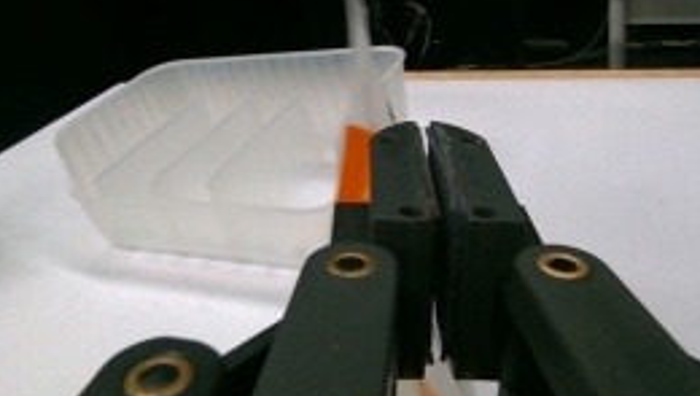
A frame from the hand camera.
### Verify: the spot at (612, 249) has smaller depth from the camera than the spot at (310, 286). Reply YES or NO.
NO

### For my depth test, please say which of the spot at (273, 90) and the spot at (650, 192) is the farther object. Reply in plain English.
For the spot at (273, 90) versus the spot at (650, 192), the deeper object is the spot at (273, 90).

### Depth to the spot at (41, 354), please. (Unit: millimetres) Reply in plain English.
The spot at (41, 354) lies at roughly 365 millimetres from the camera.

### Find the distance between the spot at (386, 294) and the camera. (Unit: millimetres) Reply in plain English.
From where the picture was taken, the spot at (386, 294) is about 67 millimetres away.

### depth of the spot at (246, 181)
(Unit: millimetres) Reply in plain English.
The spot at (246, 181) sits 396 millimetres from the camera.

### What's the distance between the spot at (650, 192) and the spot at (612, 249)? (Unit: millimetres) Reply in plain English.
The spot at (650, 192) and the spot at (612, 249) are 60 millimetres apart.

